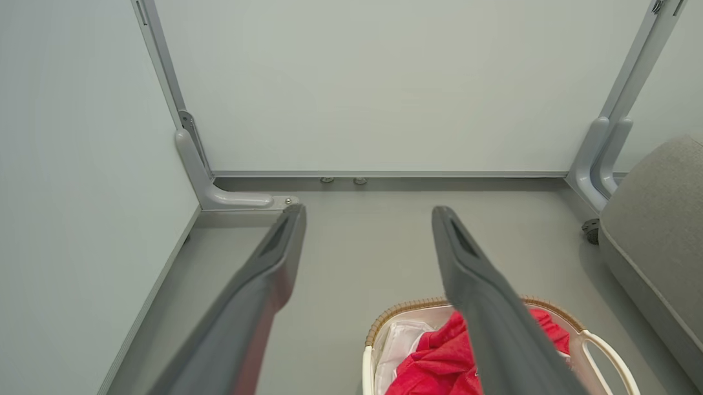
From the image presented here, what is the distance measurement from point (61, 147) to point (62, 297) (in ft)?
0.556

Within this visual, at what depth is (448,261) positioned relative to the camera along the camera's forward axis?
0.086m

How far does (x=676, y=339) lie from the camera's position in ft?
1.491

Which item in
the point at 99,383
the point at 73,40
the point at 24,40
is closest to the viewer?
the point at 24,40

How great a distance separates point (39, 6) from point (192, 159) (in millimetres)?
329

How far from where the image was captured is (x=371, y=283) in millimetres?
635

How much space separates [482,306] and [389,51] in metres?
0.639

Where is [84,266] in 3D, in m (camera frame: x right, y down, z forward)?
(-0.324, 0.084, 0.379)

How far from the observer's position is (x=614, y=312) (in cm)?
58.0

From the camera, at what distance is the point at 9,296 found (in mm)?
287

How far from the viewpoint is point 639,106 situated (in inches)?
27.71

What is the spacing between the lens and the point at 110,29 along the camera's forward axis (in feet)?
1.357

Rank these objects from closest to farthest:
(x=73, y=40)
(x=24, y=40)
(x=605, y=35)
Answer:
(x=24, y=40) < (x=73, y=40) < (x=605, y=35)

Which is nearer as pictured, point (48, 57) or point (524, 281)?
point (48, 57)

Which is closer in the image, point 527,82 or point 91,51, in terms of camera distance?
point 91,51

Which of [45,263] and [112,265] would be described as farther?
[112,265]

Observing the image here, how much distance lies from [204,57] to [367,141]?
379 millimetres

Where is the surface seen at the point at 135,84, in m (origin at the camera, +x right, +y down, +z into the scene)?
(-0.324, -0.170, 0.469)

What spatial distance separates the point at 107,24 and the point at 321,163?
470mm

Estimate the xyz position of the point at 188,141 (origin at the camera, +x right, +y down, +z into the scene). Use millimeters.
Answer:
(-305, -107, 595)

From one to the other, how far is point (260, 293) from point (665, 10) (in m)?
0.923

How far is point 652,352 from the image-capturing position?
0.516 m

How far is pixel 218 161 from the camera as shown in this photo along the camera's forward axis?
766 mm
